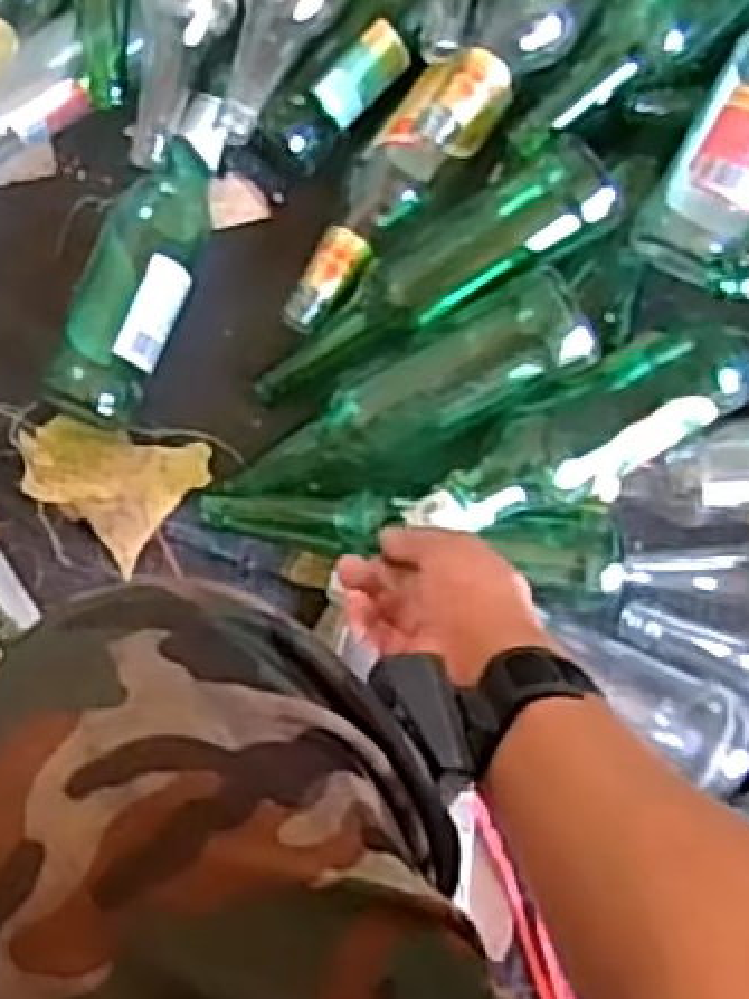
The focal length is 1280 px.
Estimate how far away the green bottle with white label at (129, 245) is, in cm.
87.0
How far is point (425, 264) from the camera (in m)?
0.815
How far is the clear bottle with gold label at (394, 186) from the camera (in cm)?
86.0
